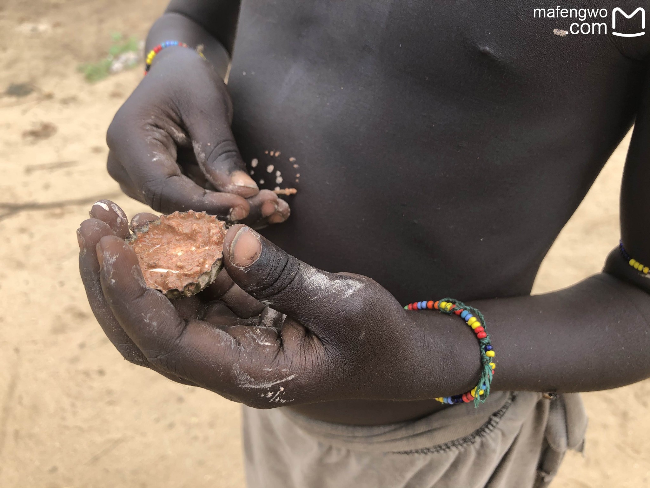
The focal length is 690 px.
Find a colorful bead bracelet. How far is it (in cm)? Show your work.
Location: (482, 341)
Edges: (450, 298), (485, 399)
Span in pixels = sqrt((485 - 450)^2 + (399 - 298)^2) = 107 px
True span ≈ 4.0 cm
Depth = focal length * true span / span in pixels = 690 * 4.0 / 107 = 25.8 cm
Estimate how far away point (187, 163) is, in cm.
30.5
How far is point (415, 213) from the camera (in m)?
0.266
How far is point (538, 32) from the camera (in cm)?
23.5
